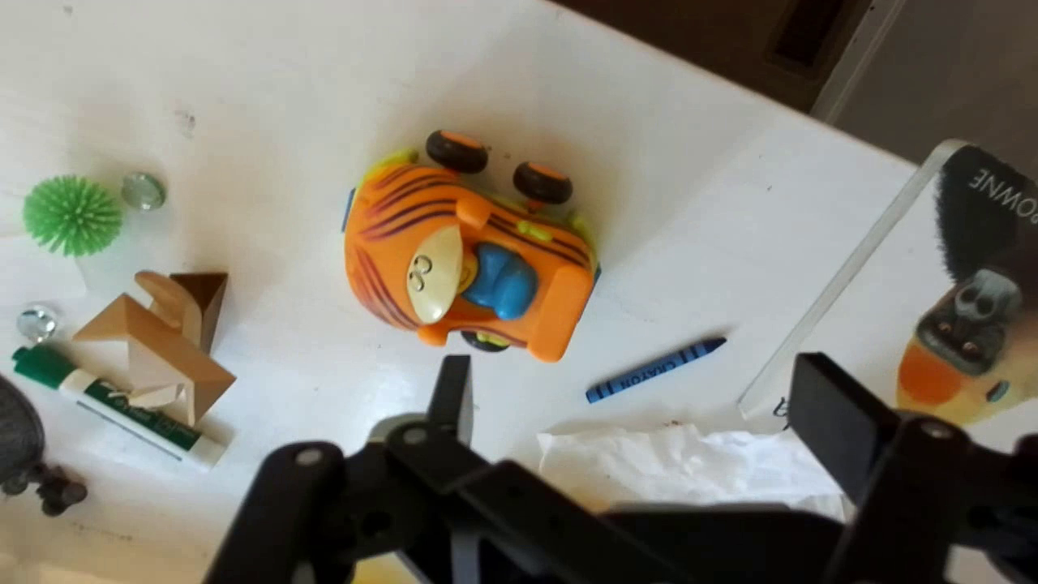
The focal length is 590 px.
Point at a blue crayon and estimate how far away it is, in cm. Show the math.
Pixel: (656, 371)
Edge pixels: (586, 397), (725, 339)
Span in pixels = √((725 - 586)² + (397 - 339)²) = 151 px
Real span ≈ 8.5 cm
Depth = focal length · real span / span in pixels = 590 · 8.5 / 151 = 33.2 cm
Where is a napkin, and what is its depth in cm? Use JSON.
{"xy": [681, 465], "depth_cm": 36.2}
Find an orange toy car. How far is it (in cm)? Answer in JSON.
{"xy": [470, 259], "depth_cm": 26.1}
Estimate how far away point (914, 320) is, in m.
0.324
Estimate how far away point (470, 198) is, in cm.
25.2
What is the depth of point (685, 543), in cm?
8.8
